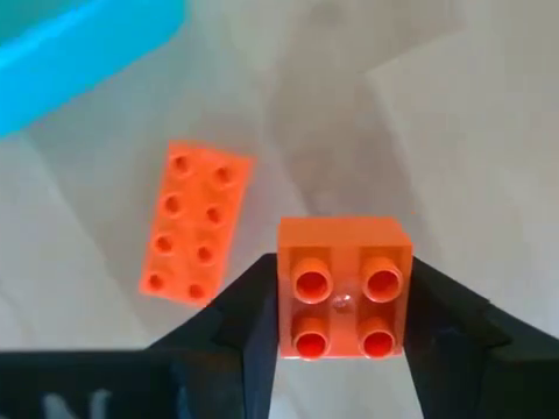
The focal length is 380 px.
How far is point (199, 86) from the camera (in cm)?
16.0
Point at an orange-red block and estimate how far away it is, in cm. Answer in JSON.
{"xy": [344, 254], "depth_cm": 8.7}
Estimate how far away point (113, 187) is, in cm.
16.7
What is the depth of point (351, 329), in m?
0.093
